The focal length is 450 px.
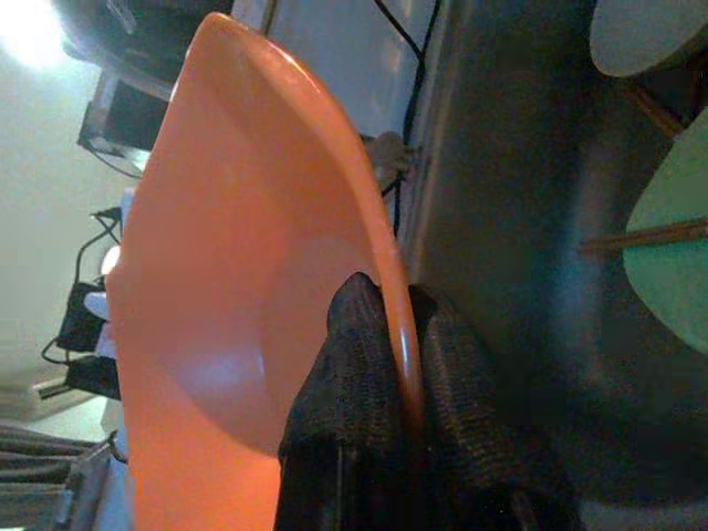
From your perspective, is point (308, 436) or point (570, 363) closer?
point (308, 436)

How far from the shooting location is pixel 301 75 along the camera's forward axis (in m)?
0.092

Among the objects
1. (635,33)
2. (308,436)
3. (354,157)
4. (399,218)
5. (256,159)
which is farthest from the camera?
(399,218)

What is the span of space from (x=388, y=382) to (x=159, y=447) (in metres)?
0.192

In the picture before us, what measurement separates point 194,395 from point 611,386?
0.327 m

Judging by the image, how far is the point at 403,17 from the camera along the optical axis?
1.867 feet

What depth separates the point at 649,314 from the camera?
35.3 centimetres

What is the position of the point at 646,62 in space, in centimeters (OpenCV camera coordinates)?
(23.7, -17.0, 36.0)

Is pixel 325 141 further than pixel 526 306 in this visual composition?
No

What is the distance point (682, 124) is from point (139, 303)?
0.422 meters

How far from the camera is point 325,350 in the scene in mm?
72

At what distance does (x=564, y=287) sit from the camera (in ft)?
1.440

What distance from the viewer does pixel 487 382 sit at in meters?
0.064

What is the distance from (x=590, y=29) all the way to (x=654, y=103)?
125 millimetres

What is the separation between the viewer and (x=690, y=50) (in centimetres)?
33.0

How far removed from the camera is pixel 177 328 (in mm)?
223

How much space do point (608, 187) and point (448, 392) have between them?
0.443 meters

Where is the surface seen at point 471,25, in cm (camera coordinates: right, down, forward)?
(12.3, -26.1, 47.3)

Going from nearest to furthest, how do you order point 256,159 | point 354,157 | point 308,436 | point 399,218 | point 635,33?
point 308,436, point 354,157, point 256,159, point 635,33, point 399,218

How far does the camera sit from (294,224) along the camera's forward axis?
159 mm

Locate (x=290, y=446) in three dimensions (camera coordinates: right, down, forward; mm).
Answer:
(-9, 24, 61)

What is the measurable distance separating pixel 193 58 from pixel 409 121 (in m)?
0.445
